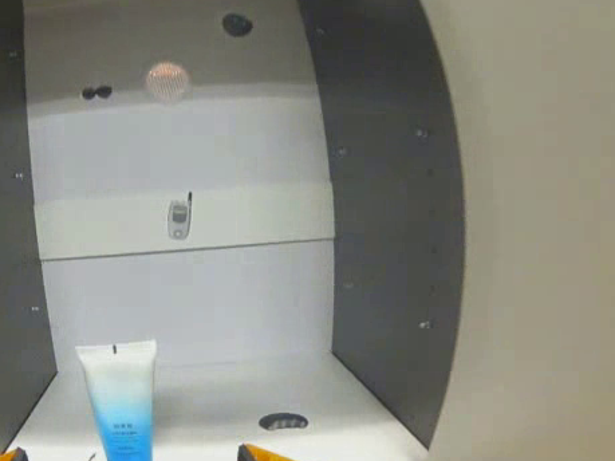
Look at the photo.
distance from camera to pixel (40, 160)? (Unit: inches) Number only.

16.3

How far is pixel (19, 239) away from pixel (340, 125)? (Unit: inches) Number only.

14.1

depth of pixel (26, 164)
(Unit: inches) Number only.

15.4

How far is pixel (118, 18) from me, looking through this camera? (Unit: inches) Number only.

17.4

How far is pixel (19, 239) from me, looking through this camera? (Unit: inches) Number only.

13.9

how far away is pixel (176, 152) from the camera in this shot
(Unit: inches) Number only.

18.2

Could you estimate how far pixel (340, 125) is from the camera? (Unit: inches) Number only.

18.2

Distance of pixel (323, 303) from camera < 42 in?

yes

